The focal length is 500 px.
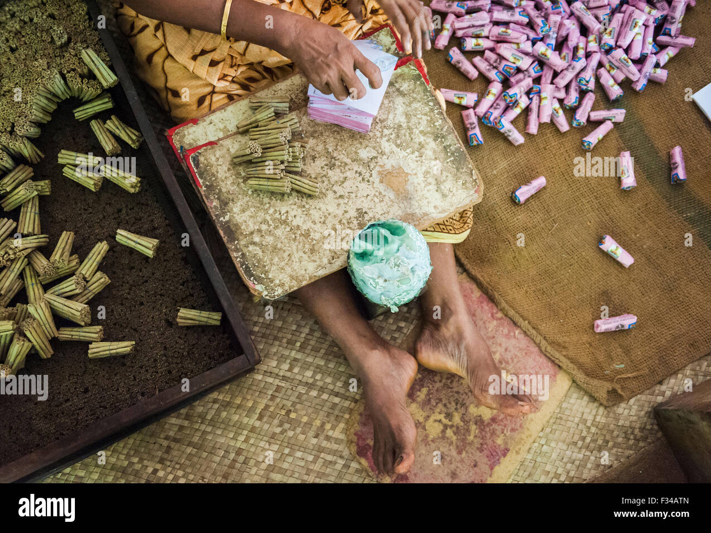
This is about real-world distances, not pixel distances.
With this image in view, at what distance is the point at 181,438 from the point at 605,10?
2780mm

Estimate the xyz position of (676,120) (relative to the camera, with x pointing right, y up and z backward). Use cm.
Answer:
(156, 71, -242)

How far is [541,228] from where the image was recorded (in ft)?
7.67

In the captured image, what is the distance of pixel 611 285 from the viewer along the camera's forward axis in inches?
90.3

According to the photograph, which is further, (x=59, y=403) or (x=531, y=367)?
(x=531, y=367)

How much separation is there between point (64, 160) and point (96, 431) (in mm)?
1010

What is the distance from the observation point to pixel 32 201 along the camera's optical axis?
1.83 m

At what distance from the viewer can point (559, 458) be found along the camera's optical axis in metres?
2.13

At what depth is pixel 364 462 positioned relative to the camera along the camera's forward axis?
6.86 feet

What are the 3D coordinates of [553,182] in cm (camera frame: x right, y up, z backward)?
(95, 40, -239)

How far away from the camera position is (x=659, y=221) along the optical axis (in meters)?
2.34

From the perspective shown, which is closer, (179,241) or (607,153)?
(179,241)

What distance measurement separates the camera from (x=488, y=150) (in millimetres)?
2406

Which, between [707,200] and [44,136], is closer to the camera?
[44,136]

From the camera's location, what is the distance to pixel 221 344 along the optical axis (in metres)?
1.81

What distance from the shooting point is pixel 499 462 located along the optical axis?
7.03ft

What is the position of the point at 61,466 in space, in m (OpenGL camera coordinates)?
(-1.02, -0.70, -1.73)

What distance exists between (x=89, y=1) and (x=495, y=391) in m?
2.17

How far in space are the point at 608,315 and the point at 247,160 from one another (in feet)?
5.68

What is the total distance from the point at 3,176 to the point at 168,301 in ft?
2.54
